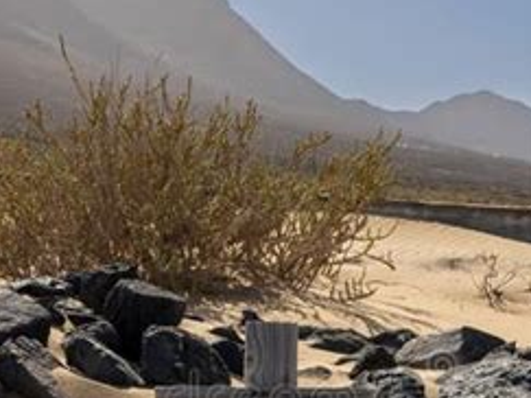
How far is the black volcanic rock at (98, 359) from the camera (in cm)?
603.9
